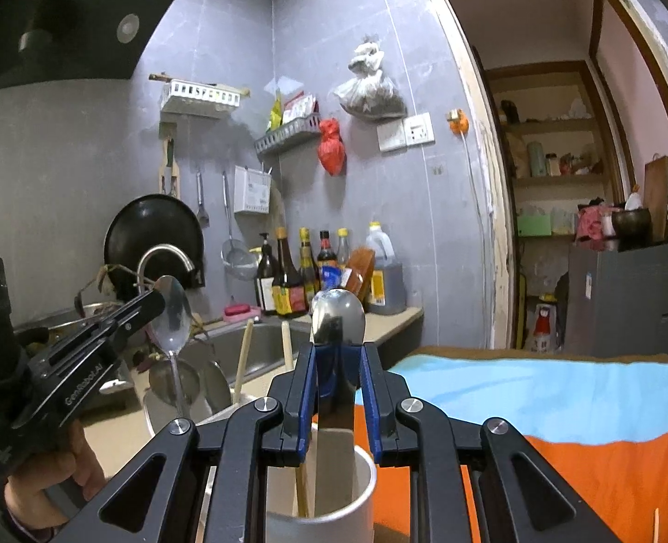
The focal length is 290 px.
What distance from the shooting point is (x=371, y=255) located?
74.4cm

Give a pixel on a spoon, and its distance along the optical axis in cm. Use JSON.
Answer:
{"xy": [172, 319], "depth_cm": 18.9}

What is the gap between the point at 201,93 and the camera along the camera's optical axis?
0.666m

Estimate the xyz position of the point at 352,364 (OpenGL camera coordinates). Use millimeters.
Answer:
(8, -38, -112)

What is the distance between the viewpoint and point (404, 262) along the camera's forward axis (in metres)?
0.796

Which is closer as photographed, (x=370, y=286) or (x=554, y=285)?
(x=370, y=286)

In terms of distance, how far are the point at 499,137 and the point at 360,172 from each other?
439mm

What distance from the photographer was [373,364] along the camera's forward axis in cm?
10.1

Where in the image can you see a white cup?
[336,527]

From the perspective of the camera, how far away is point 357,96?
27.29 inches

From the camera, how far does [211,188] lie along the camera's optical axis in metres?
0.846

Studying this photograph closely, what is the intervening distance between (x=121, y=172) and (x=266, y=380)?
697mm

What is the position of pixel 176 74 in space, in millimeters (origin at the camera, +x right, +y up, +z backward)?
(-539, 681, -689)

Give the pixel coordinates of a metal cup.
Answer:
(183,398)

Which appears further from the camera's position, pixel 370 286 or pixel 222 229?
pixel 222 229

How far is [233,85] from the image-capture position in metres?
0.872

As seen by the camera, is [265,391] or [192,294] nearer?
[265,391]

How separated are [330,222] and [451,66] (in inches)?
25.14

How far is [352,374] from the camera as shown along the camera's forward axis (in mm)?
111

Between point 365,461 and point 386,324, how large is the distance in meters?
0.592
